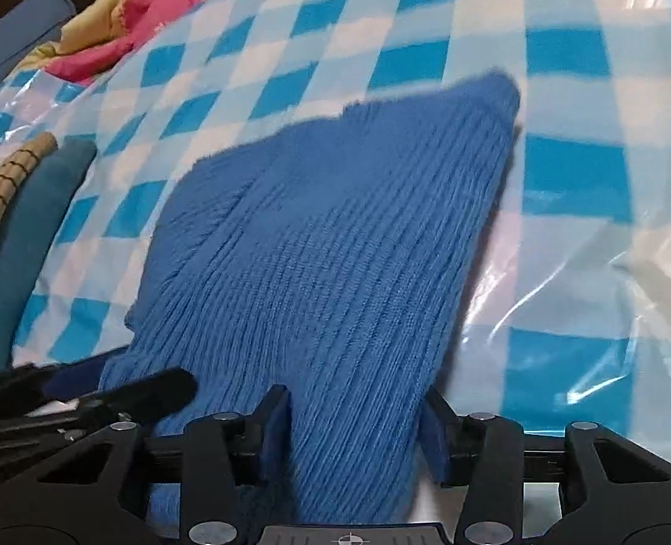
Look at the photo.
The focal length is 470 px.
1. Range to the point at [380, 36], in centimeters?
Roughly 34.1 cm
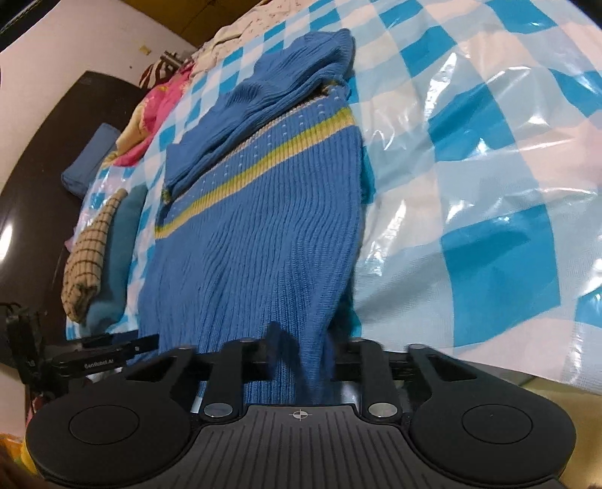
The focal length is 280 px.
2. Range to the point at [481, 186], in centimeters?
Roughly 11.3 cm
